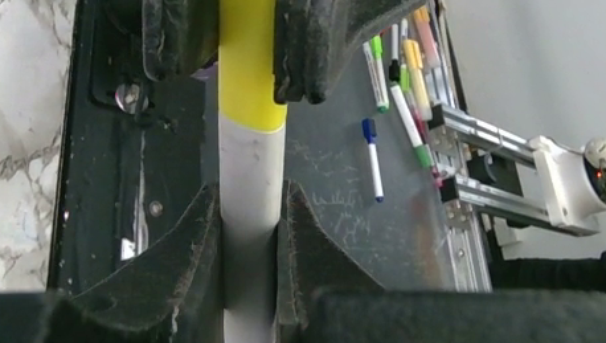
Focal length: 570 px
Question: Could you estimate how far the point at (196, 64) is from the camera? Answer in a sentence.
Answer: The depth is 0.3 ft.

Question: What's the range from the camera to the point at (379, 89)? Tell me briefly.
Answer: Roughly 2.5 ft from the viewpoint.

Question: Camera-to-point at (521, 0) range? Tell me briefly.
Answer: Close to 8.3 ft.

